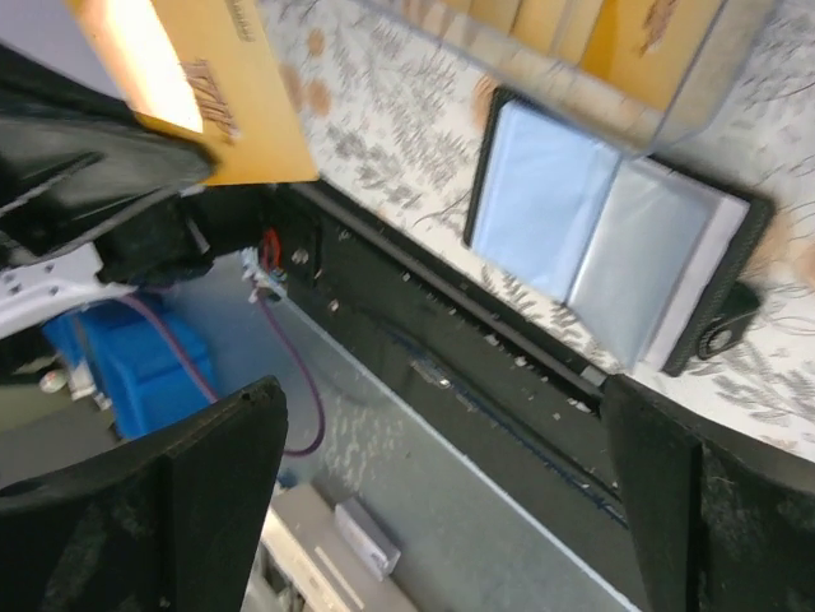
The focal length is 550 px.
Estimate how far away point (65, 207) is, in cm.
20.2
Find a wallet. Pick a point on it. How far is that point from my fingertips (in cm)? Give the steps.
Where the fingertips would meet: at (444, 380), depth ≈ 14.9 cm
Wallet: at (627, 235), depth ≈ 27.5 cm
Ahead = object depth − fingertip depth = 27.5 − 14.9 = 12.6 cm
Right of the fingertips ≈ 9.1 cm
Down from the fingertips ≈ -5.7 cm
Total distance = √(ahead² + right² + down²) = √(12.6² + 9.1² + (-5.7)²) = 16.6 cm
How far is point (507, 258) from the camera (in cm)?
33.5
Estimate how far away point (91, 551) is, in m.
0.068
